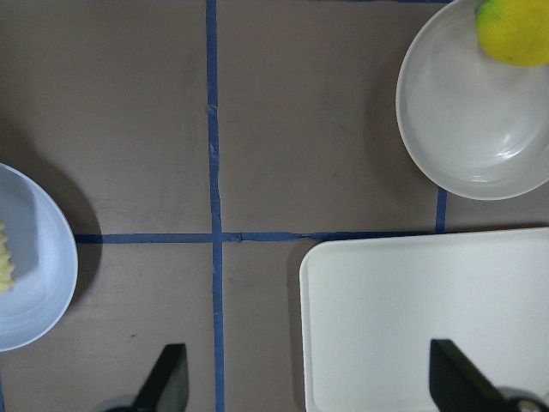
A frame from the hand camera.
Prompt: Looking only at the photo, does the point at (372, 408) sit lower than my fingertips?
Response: yes

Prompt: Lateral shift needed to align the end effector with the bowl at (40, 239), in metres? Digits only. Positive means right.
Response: -0.256

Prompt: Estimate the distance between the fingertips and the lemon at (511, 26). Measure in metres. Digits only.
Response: 0.340

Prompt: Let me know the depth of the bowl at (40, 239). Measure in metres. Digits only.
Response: 0.411

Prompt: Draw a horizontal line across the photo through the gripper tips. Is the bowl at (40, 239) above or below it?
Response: above

